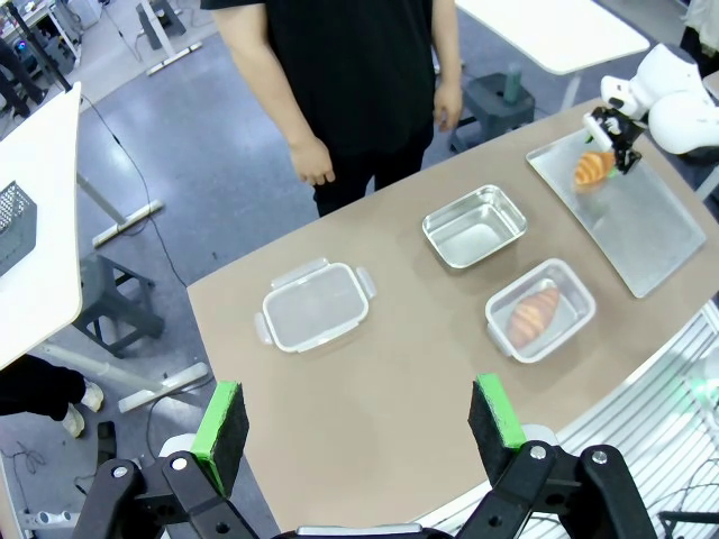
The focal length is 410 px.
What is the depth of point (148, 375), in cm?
167.8
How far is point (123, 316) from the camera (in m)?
1.543
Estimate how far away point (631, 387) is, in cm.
74.3
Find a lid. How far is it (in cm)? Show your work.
Pixel: (315, 304)
Opposite edges: (267, 328), (366, 278)
Size in the image = √((366 - 267)² + (328 - 278)²) = 111 px
True size ≈ 21.0 cm
Distance from the camera = focal length × true size / size in the image = 410 × 21.0 / 111 = 77.6 cm
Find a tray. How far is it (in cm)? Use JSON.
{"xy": [642, 231], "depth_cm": 75.2}
